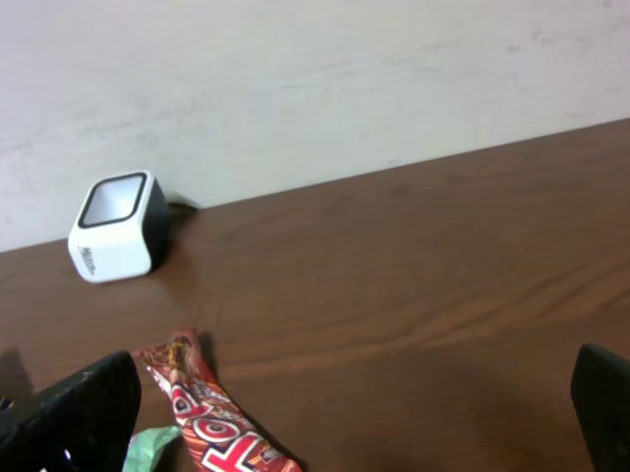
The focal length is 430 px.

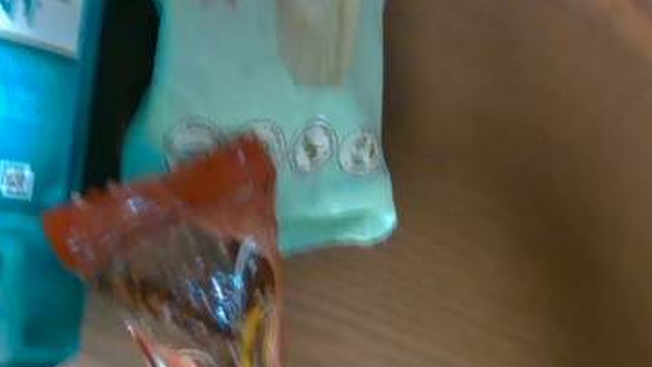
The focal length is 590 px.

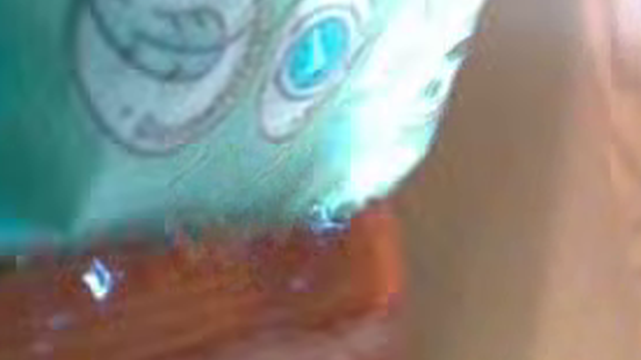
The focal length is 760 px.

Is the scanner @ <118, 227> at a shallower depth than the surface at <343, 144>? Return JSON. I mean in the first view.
{"estimate": true}
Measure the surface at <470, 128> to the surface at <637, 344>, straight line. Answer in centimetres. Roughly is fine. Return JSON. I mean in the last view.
{"estimate_cm": 38}
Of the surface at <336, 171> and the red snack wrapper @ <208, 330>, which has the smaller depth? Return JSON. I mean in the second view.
{"estimate": "red snack wrapper @ <208, 330>"}
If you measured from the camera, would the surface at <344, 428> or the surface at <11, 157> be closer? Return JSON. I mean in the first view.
{"estimate": "surface at <344, 428>"}
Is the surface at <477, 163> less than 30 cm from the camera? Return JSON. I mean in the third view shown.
{"estimate": true}
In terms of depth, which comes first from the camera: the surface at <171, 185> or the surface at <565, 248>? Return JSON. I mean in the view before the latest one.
{"estimate": "surface at <171, 185>"}
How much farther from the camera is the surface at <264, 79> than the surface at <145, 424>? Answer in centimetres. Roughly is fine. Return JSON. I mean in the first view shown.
{"estimate_cm": 22}
